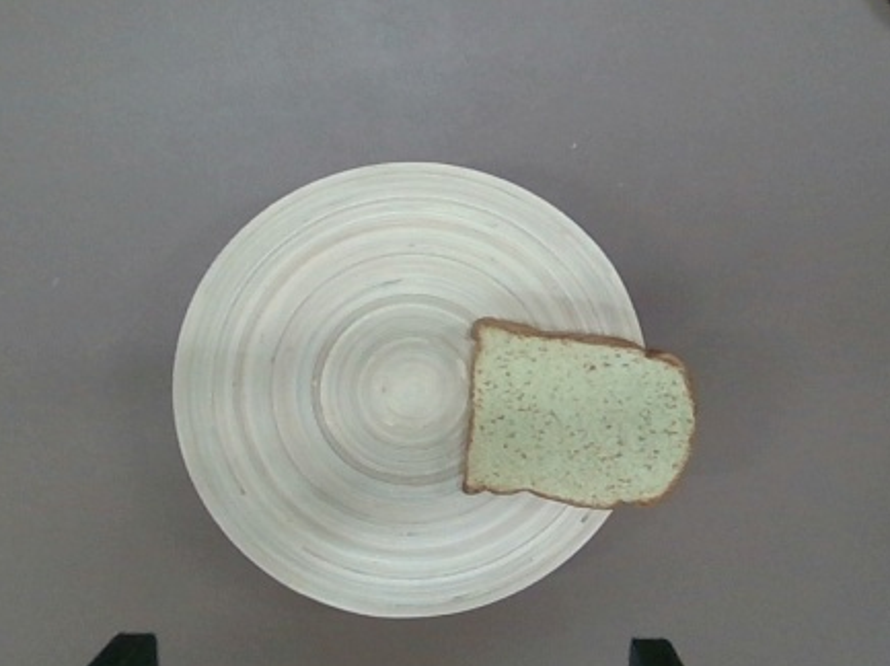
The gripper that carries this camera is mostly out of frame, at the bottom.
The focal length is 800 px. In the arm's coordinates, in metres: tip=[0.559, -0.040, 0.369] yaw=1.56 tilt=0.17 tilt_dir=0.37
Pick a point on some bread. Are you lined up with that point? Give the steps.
Bread: pixel (580, 420)
Going straight down, the gripper lands at: (395, 310)
Error right in the image ≈ 0.114 m
Error up in the image ≈ -0.066 m
Image right, in the arm's axes = (cos(yaw), sin(yaw)) = (cos(1.56), sin(1.56)) = (0.011, 1.000)
Image up, in the arm's axes = (-sin(yaw), cos(yaw)) = (-1.000, 0.011)
Move = error right * image right + error up * image up = 0.114 * (0.011, 1.000) + (-0.066) * (-1.000, 0.011) = (0.067, 0.113) m
New position = tip + move = (0.559, -0.040) + (0.067, 0.113) = (0.626, 0.073) m
Distance to move = sqrt(0.067^2 + 0.113^2) = 0.131 m
Lined up (within 0.02 m)? 0.131 >= 0.02, so no
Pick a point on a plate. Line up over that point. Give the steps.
Plate: pixel (321, 373)
Going straight down, the gripper lands at: (395, 310)
Error right in the image ≈ -0.050 m
Error up in the image ≈ -0.041 m
Image right, in the arm's axes = (cos(yaw), sin(yaw)) = (cos(1.56), sin(1.56)) = (0.011, 1.000)
Image up, in the arm's axes = (-sin(yaw), cos(yaw)) = (-1.000, 0.011)
Move = error right * image right + error up * image up = -0.050 * (0.011, 1.000) + (-0.041) * (-1.000, 0.011) = (0.040, -0.050) m
New position = tip + move = (0.559, -0.040) + (0.040, -0.050) = (0.599, -0.090) m
Distance to move = sqrt(0.040^2 + (-0.050)^2) = 0.064 m
Lined up to begin with (within 0.02 m)? 0.064 >= 0.02, so no
